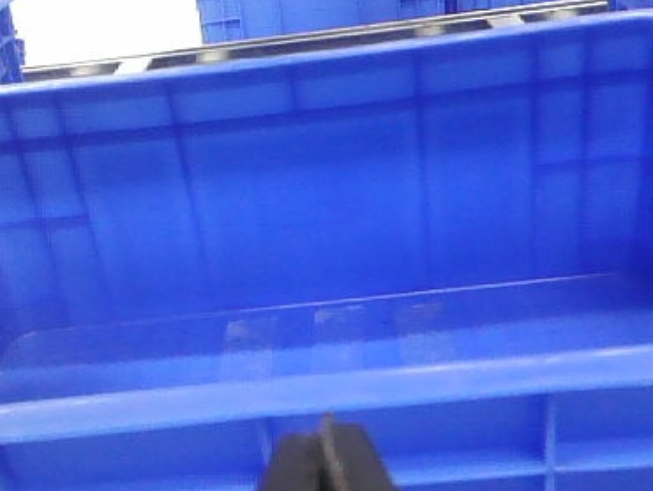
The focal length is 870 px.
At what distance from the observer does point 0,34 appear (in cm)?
75.2

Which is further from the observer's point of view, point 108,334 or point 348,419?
point 108,334

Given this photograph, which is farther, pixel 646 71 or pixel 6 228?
pixel 6 228

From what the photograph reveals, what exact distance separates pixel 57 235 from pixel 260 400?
0.354 meters

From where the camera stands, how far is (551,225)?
0.531m

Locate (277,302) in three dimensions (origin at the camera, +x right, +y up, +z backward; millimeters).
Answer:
(-31, -36, -550)

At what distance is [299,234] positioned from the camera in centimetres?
53.0

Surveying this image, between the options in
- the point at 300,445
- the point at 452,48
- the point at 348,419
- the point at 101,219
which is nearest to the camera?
the point at 300,445

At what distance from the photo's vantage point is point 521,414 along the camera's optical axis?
212 millimetres

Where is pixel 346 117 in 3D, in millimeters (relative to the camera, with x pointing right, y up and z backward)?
(12, 73, -498)

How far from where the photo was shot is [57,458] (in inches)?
8.53

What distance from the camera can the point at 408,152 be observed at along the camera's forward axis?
1.669ft

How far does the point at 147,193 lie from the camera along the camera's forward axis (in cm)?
51.6

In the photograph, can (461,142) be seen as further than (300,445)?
Yes

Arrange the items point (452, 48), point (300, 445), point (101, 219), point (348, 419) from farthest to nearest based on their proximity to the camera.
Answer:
point (101, 219)
point (452, 48)
point (348, 419)
point (300, 445)

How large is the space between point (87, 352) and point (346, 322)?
161 mm

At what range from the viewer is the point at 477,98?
496 mm

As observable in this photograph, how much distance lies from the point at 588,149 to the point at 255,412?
0.361 metres

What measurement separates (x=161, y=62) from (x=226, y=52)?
8.8 cm

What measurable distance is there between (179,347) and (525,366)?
0.351 metres

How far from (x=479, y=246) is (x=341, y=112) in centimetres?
12.1

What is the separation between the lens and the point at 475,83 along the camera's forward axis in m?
0.492

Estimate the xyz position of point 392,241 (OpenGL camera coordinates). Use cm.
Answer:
(4.1, 0.3, -53.4)
